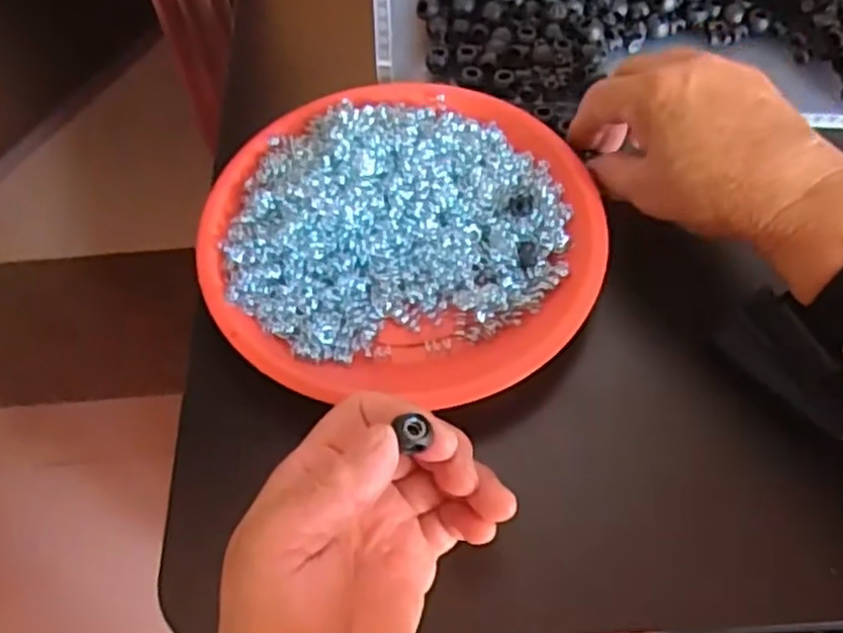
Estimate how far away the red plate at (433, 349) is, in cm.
38.7
